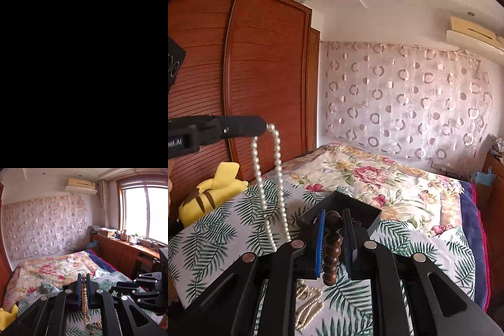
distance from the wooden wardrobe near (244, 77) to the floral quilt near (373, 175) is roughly 111.5 cm
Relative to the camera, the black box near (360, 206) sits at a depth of 35.2 cm.
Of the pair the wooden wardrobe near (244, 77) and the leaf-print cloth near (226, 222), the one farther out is the wooden wardrobe.
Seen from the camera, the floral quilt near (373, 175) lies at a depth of 115.3 cm.
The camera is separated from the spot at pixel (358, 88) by 191.2 cm.
